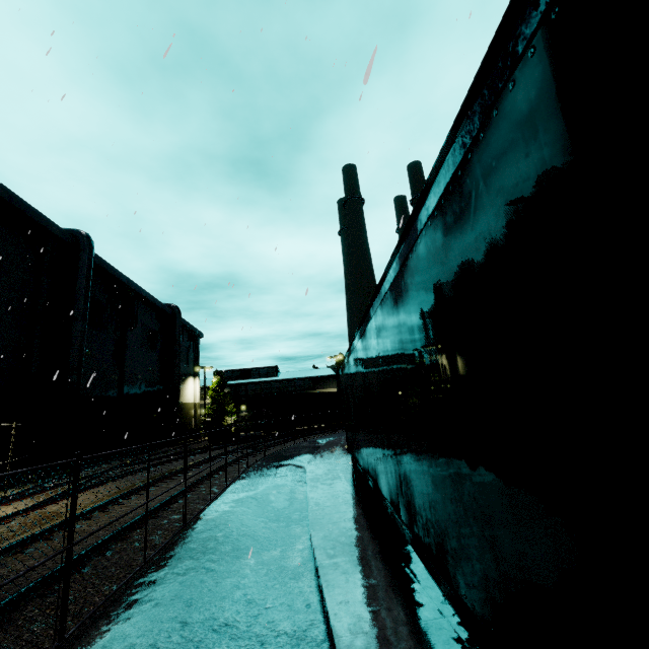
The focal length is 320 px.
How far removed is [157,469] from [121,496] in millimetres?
7935

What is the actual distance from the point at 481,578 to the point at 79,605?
5.81m

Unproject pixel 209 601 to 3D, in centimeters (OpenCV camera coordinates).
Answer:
(-172, 414, 484)

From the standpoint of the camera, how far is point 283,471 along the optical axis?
47.2 feet

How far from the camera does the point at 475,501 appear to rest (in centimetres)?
187

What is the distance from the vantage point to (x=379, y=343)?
4.17 meters

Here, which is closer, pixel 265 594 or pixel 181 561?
pixel 265 594

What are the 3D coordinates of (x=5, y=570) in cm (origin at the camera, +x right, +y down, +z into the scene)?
(-590, 455, 600)

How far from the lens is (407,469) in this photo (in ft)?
10.9

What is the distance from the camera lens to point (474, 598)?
1.99 m

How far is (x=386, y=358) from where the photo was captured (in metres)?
3.83

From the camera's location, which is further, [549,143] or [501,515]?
[501,515]

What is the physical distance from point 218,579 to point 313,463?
30.7ft

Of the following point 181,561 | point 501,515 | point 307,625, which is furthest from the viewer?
point 181,561

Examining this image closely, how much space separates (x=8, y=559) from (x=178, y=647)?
5.36 m

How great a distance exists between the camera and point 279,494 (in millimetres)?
10805

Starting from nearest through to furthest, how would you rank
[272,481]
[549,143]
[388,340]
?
[549,143] → [388,340] → [272,481]

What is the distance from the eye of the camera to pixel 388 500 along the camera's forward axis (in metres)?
4.46

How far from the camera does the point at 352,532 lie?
20.5ft

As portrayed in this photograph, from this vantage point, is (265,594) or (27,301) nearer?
(265,594)

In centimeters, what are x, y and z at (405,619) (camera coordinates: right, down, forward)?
(90, 330, 363)

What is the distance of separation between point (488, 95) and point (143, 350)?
3794 cm

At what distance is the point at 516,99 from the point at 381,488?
5006mm
